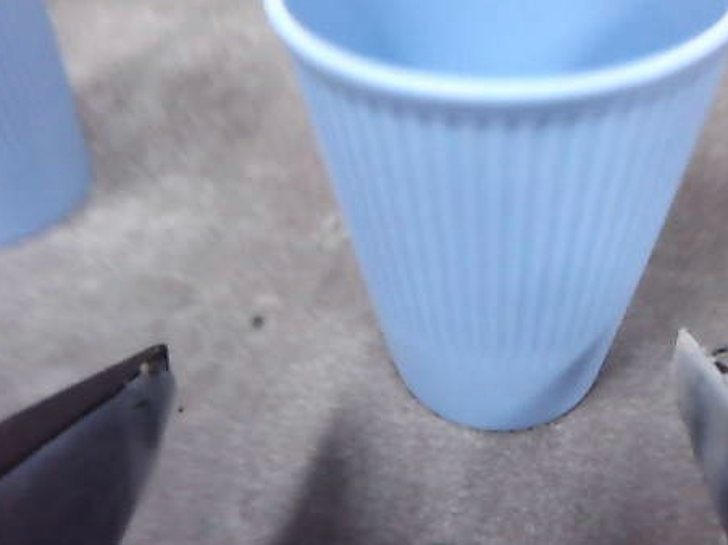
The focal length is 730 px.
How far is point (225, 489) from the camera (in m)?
0.170
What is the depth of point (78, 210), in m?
0.245
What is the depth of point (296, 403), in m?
0.186
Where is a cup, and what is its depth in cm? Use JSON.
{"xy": [507, 39], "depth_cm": 17.3}
